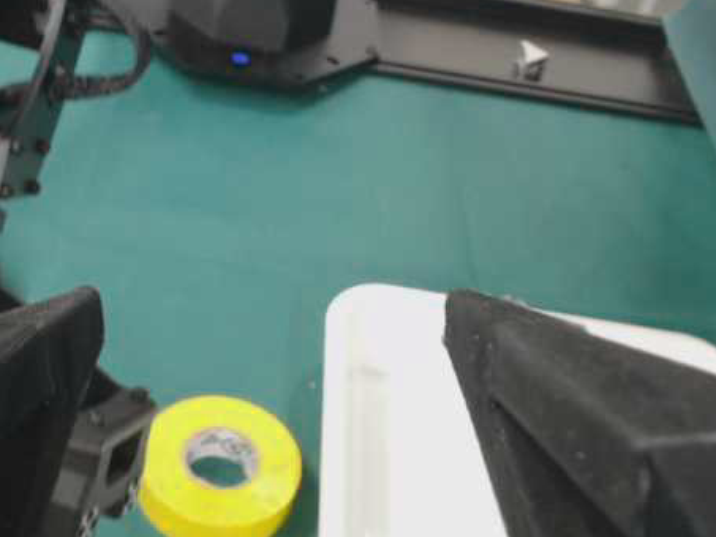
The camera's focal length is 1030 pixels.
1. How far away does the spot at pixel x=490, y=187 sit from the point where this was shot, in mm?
696 mm.
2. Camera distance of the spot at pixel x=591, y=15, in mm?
911 mm.
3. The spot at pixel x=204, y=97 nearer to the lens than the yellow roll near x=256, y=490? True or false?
False.
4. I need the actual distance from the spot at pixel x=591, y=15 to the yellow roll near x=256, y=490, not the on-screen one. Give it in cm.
62.0 cm.
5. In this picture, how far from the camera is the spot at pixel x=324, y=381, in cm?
47.2 cm.
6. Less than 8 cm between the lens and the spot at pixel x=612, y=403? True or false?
False.
